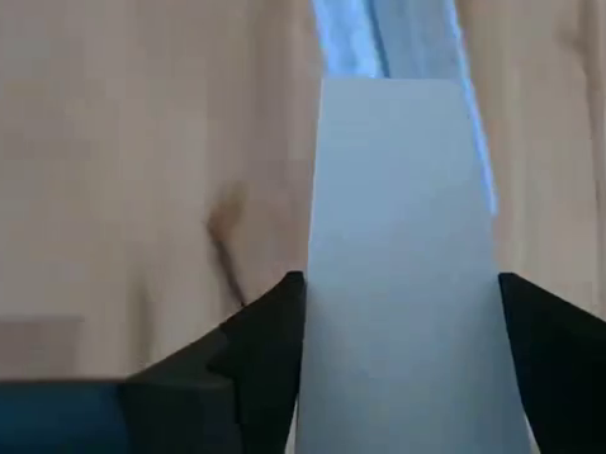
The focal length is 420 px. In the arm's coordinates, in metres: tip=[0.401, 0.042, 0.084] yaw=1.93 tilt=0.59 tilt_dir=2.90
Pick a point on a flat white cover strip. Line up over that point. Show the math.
Flat white cover strip: pixel (401, 252)
Spot straight below the gripper: (404, 296)
Offset right in the image ~ -0.006 m
Offset up in the image ~ 0.011 m
Image right, in the arm's axes = (cos(yaw), sin(yaw)) = (cos(1.93), sin(1.93)) = (-0.352, 0.936)
Image up, in the arm's axes = (-sin(yaw), cos(yaw)) = (-0.936, -0.352)
Move = offset right * image right + offset up * image up = -0.006 * (-0.352, 0.936) + 0.011 * (-0.936, -0.352) = (-0.008, -0.009) m
Target = tip + move = (0.401, 0.042) + (-0.008, -0.009) = (0.393, 0.033) m
Length of the move = sqrt((-0.008)**2 + (-0.009)**2) = 0.012 m
Lined up before moving (within 0.02 m)? 0.012 < 0.02, so yes
